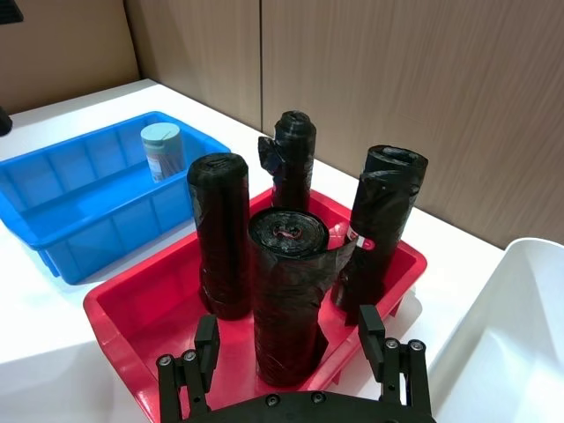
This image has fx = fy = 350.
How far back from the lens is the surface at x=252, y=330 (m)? Roughly 0.33 m.
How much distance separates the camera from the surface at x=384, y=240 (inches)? Maybe 11 in.
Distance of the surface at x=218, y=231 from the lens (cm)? Maybe 26 cm.
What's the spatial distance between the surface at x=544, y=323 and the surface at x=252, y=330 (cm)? The distance is about 25 cm.
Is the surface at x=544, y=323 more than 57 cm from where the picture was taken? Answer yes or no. no
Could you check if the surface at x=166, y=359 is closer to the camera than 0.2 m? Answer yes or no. yes
